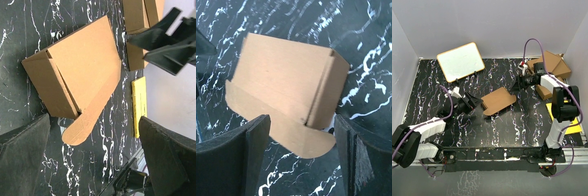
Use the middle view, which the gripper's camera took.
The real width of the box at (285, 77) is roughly 136 mm.
